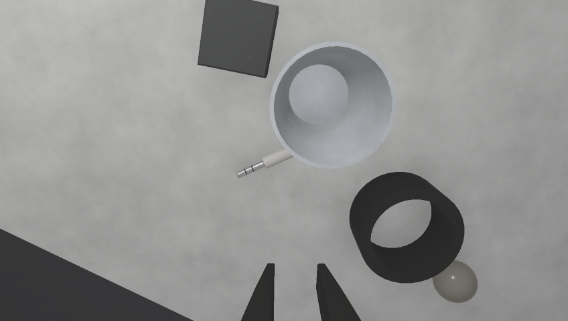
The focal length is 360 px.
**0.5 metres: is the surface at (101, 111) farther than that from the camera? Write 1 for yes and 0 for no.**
0

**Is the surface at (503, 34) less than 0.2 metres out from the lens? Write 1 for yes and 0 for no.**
0

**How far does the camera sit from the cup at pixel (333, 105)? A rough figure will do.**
~0.34 metres

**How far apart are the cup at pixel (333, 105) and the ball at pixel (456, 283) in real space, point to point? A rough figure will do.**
~0.21 metres

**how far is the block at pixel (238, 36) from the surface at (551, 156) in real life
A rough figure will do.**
~0.33 metres

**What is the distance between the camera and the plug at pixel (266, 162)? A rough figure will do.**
~0.34 metres

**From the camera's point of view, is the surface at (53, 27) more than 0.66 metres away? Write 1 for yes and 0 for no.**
0

